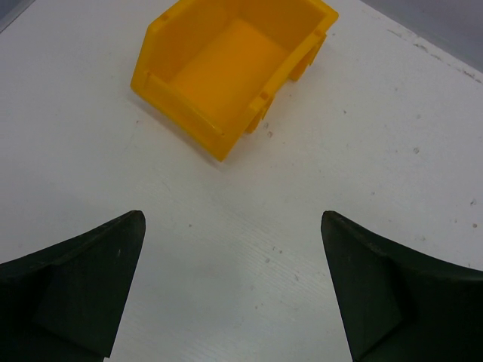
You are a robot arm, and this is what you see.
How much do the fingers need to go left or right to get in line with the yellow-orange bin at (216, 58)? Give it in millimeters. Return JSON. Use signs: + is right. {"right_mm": -24}
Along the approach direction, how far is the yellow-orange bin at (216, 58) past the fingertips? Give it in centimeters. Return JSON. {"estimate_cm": 25.7}
